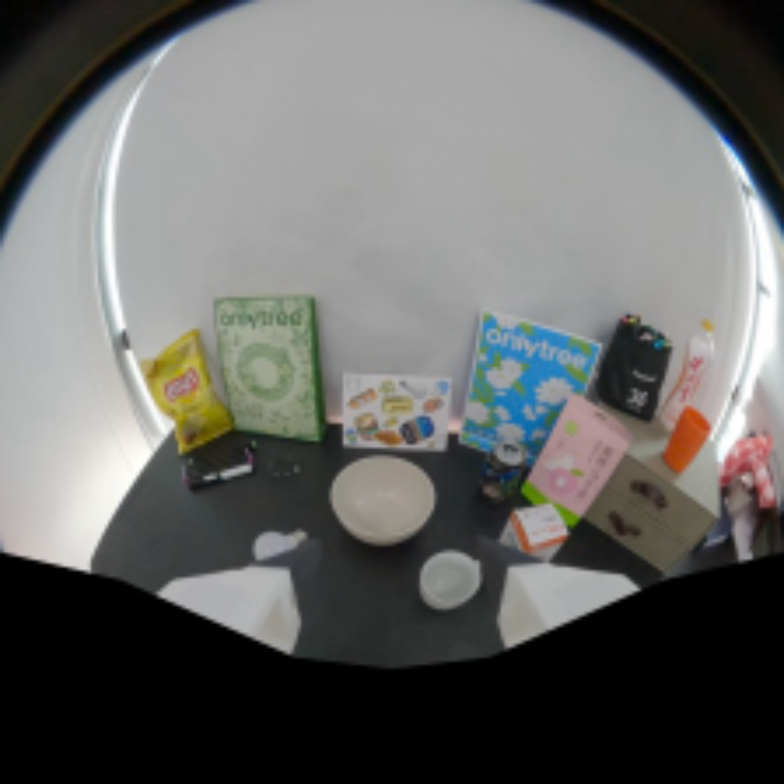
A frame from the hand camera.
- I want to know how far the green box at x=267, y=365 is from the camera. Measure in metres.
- 0.535 metres.
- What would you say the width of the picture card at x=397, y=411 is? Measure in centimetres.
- 14.0 centimetres.
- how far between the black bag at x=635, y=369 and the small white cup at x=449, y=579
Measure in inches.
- 17.7 inches.
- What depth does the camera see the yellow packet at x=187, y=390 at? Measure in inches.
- 20.3 inches.
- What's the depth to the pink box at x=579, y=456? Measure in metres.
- 0.420 metres.
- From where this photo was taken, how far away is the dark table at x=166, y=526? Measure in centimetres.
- 39.2 centimetres.
